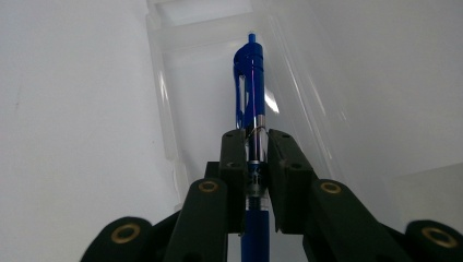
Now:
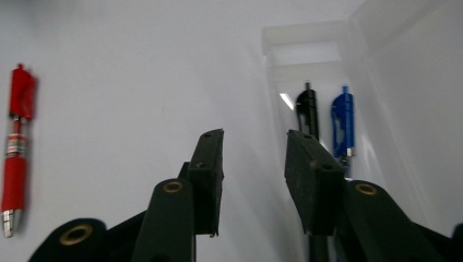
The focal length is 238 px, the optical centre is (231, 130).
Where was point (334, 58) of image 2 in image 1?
[244, 10]
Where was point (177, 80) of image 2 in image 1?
[37, 54]
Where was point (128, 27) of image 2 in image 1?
out of view
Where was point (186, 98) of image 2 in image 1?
[49, 78]
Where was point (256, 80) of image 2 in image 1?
[144, 46]
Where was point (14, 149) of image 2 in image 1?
out of view
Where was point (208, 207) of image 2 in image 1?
on the gripper
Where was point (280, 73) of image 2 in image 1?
[175, 34]
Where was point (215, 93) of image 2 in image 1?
[90, 67]
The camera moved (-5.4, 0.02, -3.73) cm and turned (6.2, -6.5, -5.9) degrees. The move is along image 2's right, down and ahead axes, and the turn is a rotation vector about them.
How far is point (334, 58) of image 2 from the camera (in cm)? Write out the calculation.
In image 1: (244, 10)
Lens distortion: small
With the camera's turn undone = (244, 10) rotated by (-6.2, 6.5, 5.9) degrees = (281, 42)
Parallax in x = 281 - 334 = -53 px
Pixels from centre = 281 - 231 = 50 px
Depth = (focal length * move right - pixels from centre * move ahead) / parallax = (238 * (-5.4) - 50 * (-3.73)) / (-53) = (-1285.2 - (-186.5)) / (-53) = -1098.7 / (-53) = 20.7 cm
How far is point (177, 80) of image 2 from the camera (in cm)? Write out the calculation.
In image 1: (37, 54)
Lens distortion: small
With the camera's turn undone = (37, 54) rotated by (-6.2, 6.5, 5.9) degrees = (90, 70)
Parallax in x = 90 - 177 = -87 px
Pixels from centre = 90 - 231 = -141 px
Depth = (focal length * move right - pixels from centre * move ahead) / parallax = (238 * (-5.4) - (-141) * (-3.73)) / (-87) = (-1285.2 - 525.93) / (-87) = -1811.13 / (-87) = 20.8 cm
